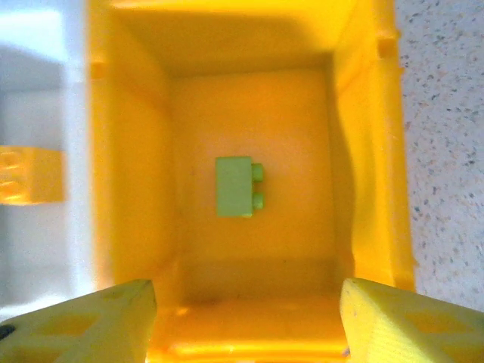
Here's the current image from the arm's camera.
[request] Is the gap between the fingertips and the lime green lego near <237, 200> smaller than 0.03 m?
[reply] no
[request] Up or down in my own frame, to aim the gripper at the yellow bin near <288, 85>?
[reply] up
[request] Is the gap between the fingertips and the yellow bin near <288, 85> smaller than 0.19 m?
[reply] yes
